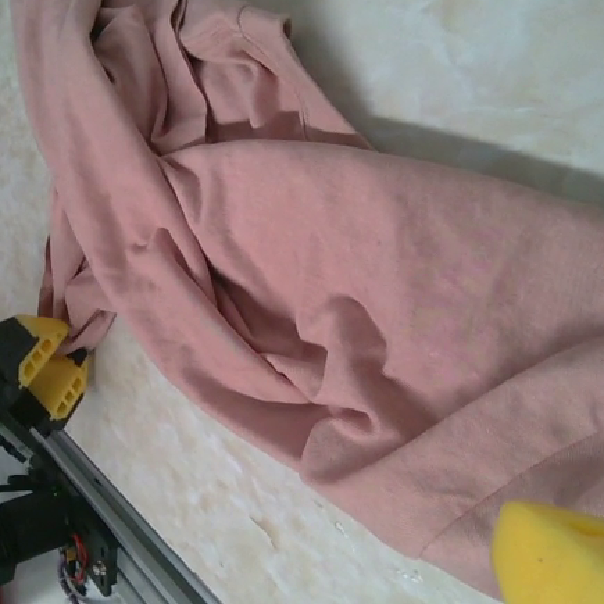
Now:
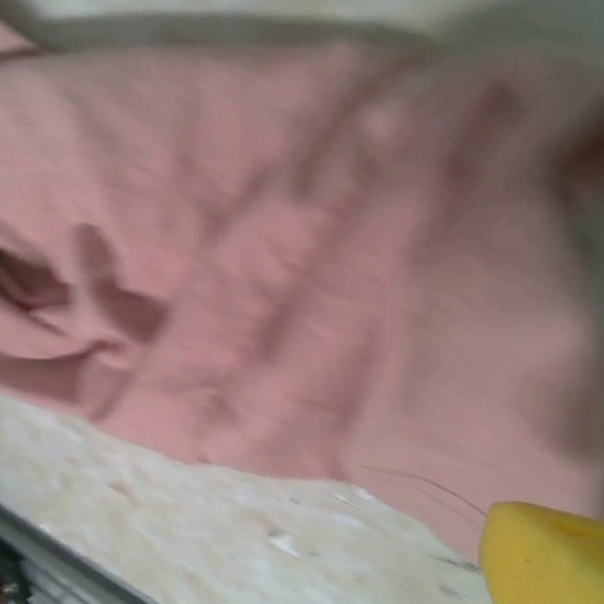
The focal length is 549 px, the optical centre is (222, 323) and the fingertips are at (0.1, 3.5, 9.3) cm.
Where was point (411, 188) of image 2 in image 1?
out of view
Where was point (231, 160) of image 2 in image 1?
[554, 304]
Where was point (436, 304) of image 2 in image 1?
out of view
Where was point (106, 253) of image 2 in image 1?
[377, 336]
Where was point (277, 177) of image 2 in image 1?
out of view
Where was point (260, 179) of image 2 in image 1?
[582, 332]
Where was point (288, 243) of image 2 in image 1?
out of view
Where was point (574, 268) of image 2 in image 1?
out of view
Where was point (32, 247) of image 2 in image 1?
[275, 296]
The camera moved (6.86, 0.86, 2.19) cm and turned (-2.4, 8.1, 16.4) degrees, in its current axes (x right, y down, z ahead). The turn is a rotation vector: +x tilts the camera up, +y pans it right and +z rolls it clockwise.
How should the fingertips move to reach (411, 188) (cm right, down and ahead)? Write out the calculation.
In image 1: out of view, so can't triangulate
Depth by eye ≈ 11.4 cm
Right of the camera = (x − centre x) × depth ÷ focal length = (411 − 222) × 11.4 ÷ 549 = 3.9 cm
Down from the camera = (y − centre y) × depth ÷ focal length = (188 − 323) × 11.4 ÷ 549 = -2.8 cm
Offset = (right, down, depth) − fingertips = (3.9, -2.8, 11.4) − (0.1, 3.5, 9.3) = (3.8, -6.3, 2.1) cm
Between the fingers? no
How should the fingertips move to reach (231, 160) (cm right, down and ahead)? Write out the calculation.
In image 1: (554, 304)
Lens distortion: small
Corrected for the turn = (554, 304) rotated by (2.4, -8.1, -16.4) degrees = (438, 207)
Disparity in x = 438 − 231 = 207 px
Pixels from centre = 438 − 222 = 216 px
Depth = (focal length × move right − pixels from centre × move ahead) ÷ disparity = (549 × 6.86 − 216 × 2.19) ÷ 207 = (3766.14 − 473.04) ÷ 207 = 3293.1 ÷ 207 = 15.9 cm
Right of the camera = (x − centre x) × depth ÷ focal length = (231 − 222) × 15.9 ÷ 549 = 0.3 cm
Down from the camera = (y − centre y) × depth ÷ focal length = (160 − 323) × 15.9 ÷ 549 = -4.7 cm
Offset = (right, down, depth) − fingertips = (0.3, -4.7, 15.9) − (0.1, 3.5, 9.3) = (0.2, -8.2, 6.6) cm
Between the fingers? no
